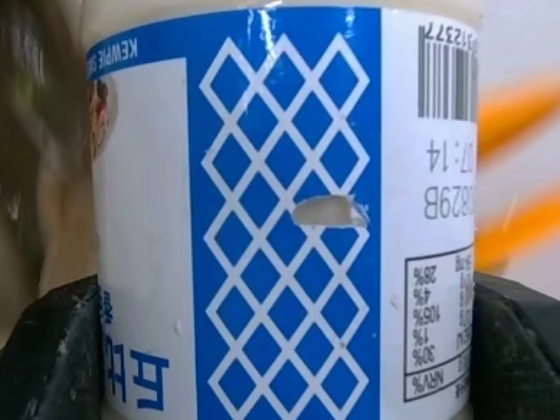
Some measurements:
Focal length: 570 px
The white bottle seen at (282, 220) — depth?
6.6 cm

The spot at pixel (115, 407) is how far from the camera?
7.6 cm

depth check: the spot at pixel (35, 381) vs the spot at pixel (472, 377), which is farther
the spot at pixel (472, 377)

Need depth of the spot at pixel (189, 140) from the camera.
6.7 cm

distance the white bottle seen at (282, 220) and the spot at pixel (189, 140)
1.5 cm

